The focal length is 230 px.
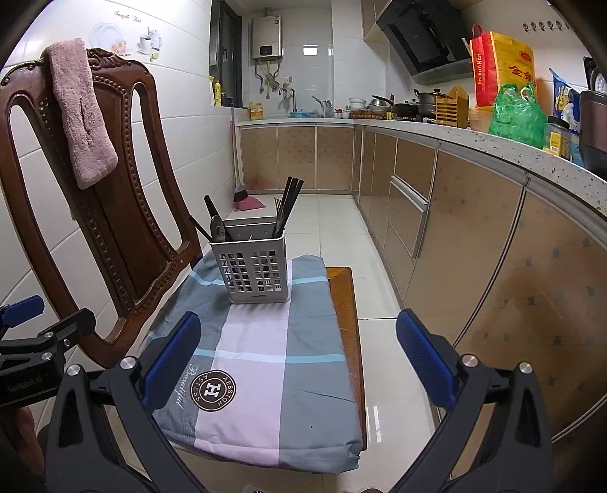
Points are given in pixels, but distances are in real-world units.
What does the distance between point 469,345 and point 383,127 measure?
3.865ft

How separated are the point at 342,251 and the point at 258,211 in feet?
3.060

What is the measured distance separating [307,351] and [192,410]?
224 millimetres

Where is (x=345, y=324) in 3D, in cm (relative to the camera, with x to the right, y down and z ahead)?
(8.9, 15.2, 43.0)

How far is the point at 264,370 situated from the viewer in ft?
1.136

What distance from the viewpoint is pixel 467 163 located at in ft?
1.556

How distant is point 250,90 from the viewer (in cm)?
227.8

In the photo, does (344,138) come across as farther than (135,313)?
Yes

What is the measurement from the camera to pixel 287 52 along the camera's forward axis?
6.556ft

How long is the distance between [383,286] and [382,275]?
8.7 centimetres

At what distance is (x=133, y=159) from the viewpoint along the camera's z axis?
35.9 centimetres

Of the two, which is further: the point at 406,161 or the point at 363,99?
the point at 363,99

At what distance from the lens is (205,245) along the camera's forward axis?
1.523m

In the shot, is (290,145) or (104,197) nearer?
(104,197)

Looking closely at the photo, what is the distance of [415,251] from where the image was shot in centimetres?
84.0

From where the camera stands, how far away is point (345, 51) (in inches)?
68.51

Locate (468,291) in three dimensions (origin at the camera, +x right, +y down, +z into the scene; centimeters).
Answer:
(44.4, 11.9, 49.2)
